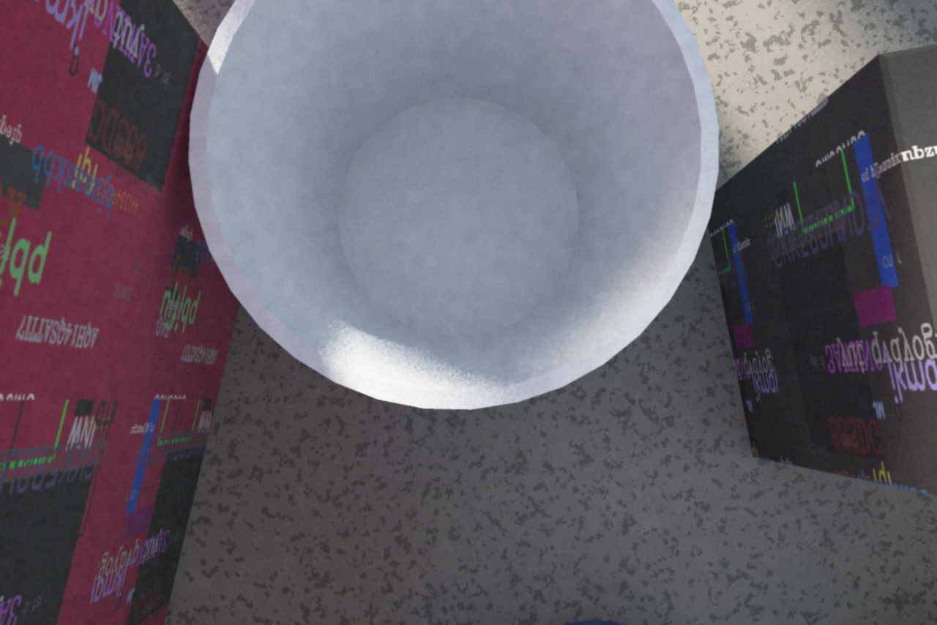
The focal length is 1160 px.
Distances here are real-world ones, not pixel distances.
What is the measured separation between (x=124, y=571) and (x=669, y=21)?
0.480 ft

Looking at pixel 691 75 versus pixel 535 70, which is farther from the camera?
pixel 535 70

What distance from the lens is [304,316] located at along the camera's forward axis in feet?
0.691

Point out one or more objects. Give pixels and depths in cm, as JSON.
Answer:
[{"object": "cup", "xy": [454, 184], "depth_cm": 27.7}]

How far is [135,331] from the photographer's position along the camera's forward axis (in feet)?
0.656

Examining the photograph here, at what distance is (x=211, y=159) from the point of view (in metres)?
0.200

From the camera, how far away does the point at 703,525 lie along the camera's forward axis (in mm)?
275

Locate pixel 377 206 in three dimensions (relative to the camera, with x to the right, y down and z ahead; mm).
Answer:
(-22, -26, 277)

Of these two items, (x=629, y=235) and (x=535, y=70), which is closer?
(x=629, y=235)

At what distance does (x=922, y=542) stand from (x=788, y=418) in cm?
6.5

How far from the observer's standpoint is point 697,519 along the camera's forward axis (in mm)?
275

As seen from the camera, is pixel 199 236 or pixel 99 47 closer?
pixel 99 47

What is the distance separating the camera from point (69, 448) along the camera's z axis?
17.9 centimetres

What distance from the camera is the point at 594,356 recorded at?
19.5cm

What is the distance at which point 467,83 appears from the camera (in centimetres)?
27.1

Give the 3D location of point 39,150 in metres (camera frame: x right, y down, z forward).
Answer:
(-0.053, -0.020, 0.144)

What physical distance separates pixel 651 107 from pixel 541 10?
0.102ft

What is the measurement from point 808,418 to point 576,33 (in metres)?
0.088
